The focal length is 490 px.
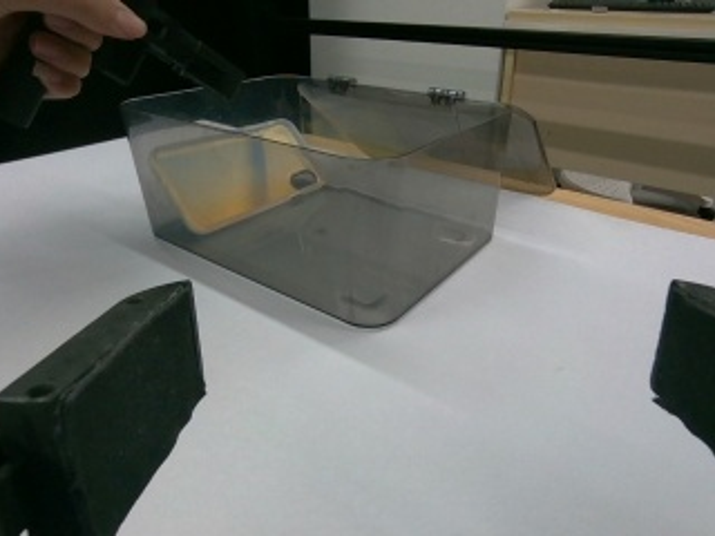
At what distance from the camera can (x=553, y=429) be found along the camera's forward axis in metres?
0.21

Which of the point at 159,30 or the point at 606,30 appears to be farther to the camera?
the point at 606,30

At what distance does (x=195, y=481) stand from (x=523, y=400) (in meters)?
0.15

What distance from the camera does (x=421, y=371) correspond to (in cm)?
24.3

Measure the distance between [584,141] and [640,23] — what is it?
32.3cm

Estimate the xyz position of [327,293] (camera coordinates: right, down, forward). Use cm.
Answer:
(-1.7, 1.4, 27.6)

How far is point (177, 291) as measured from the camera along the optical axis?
88 mm

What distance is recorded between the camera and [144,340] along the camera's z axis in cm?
7.8

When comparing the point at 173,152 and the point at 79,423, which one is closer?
the point at 79,423

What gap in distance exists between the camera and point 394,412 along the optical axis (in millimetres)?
220

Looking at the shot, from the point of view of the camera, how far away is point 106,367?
69 millimetres

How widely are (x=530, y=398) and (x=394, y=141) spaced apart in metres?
0.25

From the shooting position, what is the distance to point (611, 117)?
51.10 inches

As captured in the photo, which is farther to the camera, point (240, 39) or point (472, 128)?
point (240, 39)

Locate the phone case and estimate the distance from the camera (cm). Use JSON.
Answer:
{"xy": [222, 173], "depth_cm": 28.9}

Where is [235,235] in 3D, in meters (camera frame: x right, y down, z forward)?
(-0.075, -0.020, 0.308)

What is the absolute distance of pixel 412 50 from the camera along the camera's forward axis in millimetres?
1542

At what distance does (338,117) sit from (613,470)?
1.137 ft
